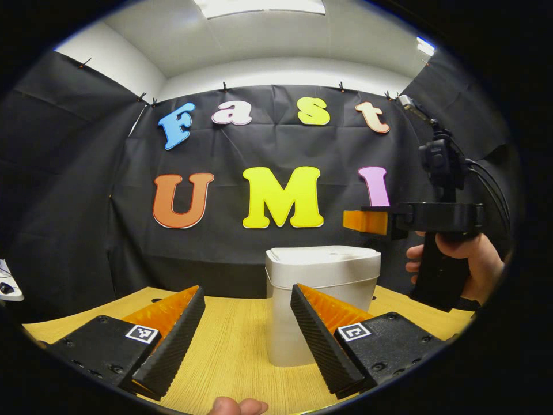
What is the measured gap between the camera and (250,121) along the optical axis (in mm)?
807

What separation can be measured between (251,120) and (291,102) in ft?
0.818

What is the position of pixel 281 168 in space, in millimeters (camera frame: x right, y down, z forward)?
(26, -191, 771)

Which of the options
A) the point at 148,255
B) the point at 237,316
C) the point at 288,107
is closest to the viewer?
the point at 237,316

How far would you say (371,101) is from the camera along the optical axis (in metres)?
0.855

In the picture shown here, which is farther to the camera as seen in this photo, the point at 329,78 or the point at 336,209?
the point at 329,78

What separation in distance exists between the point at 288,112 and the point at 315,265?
2.808 ft

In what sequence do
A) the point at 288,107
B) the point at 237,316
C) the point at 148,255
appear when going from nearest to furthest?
the point at 237,316 → the point at 148,255 → the point at 288,107

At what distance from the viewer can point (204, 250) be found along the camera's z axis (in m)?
0.684

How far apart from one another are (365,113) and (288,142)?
533 millimetres

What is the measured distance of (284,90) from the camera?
2.737 feet

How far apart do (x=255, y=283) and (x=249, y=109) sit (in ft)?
3.078

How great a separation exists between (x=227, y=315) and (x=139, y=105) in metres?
1.287

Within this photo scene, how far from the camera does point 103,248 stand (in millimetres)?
531

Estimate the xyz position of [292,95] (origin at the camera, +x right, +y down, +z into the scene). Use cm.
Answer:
(11.4, -69.0, 83.1)

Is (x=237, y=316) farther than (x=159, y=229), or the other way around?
(x=159, y=229)

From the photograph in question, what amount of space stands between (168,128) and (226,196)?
550 mm

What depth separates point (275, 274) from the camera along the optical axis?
9.67 inches

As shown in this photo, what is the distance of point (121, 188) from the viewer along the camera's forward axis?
63.7 centimetres

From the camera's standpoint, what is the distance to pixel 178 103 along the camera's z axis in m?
0.799

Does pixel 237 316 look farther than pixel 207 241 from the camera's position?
No

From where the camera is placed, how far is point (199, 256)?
0.677m

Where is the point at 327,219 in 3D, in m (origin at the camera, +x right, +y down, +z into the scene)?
(0.212, 0.054, 0.741)
